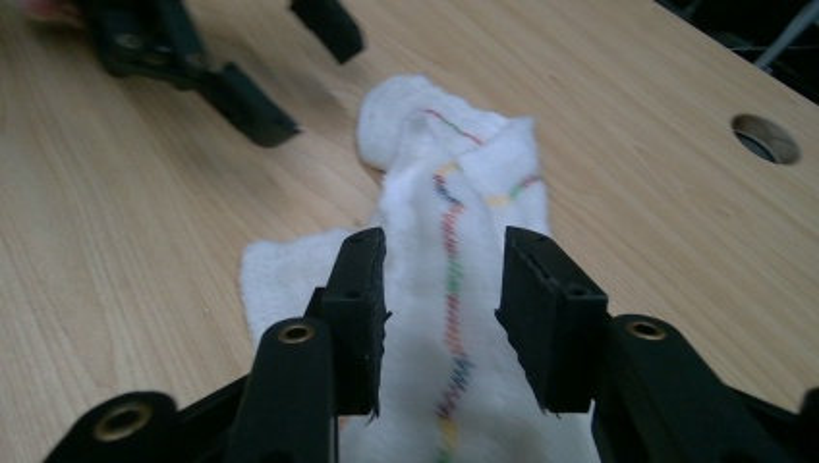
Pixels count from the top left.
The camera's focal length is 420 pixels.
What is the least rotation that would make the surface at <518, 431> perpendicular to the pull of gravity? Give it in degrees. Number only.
17
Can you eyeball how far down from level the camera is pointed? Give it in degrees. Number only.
56
